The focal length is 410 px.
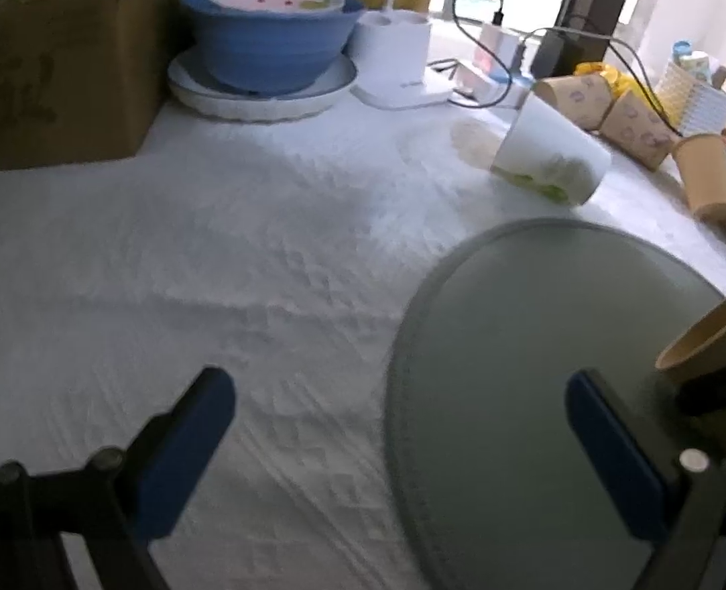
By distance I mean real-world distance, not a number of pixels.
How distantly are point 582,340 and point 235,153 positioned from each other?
25.8 centimetres

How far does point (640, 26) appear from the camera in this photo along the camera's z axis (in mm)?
1504

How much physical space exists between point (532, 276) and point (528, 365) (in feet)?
0.215

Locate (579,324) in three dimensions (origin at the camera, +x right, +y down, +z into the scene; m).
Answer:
(0.124, 0.019, 0.214)

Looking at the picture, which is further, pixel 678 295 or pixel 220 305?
pixel 678 295

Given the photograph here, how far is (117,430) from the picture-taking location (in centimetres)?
14.2

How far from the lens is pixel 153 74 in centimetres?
26.1

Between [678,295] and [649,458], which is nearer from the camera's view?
[649,458]

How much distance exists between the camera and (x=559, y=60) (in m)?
0.382

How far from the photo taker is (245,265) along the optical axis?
0.209 metres

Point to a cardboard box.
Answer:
(25, 88)

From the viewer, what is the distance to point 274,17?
23.6 centimetres

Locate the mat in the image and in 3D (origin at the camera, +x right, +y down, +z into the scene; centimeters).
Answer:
[522,335], at (8.3, 2.2, 20.4)

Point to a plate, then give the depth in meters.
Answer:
(266, 102), 0.289 meters

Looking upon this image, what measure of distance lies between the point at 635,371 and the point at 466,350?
0.348 feet

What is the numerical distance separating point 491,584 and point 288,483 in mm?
88

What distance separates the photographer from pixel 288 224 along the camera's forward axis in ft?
0.766

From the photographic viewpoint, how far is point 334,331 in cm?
19.2

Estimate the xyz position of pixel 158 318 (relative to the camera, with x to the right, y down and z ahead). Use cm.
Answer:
(-9.8, 1.3, 18.0)
